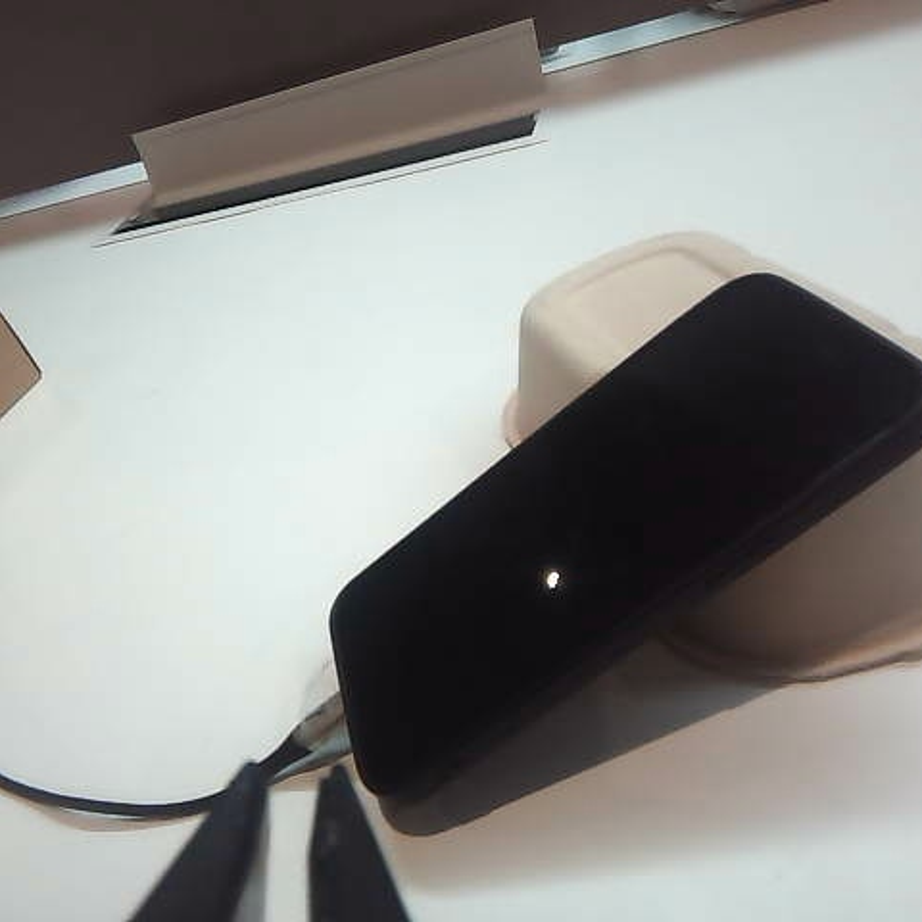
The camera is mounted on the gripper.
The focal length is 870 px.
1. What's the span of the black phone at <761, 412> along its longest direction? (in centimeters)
approx. 16.0cm
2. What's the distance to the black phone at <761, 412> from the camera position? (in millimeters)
approx. 209mm
